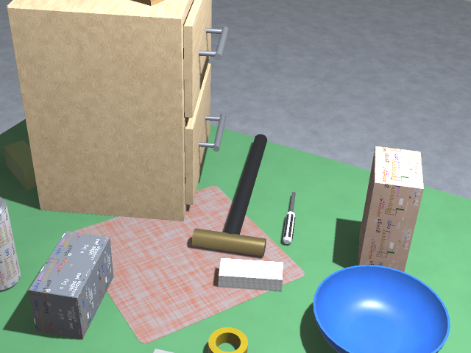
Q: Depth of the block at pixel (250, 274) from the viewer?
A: 94.4 cm.
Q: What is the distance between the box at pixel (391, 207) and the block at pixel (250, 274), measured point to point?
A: About 21.7 cm.
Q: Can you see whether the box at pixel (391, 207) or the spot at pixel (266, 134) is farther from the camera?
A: The spot at pixel (266, 134), I'd say.
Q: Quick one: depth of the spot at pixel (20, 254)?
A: About 99.7 cm.
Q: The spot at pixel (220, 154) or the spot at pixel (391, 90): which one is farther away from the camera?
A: the spot at pixel (391, 90)
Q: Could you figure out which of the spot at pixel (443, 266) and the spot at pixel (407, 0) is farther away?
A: I'd go with the spot at pixel (407, 0).
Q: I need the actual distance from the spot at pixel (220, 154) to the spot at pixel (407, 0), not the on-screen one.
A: Close to 335.2 cm.
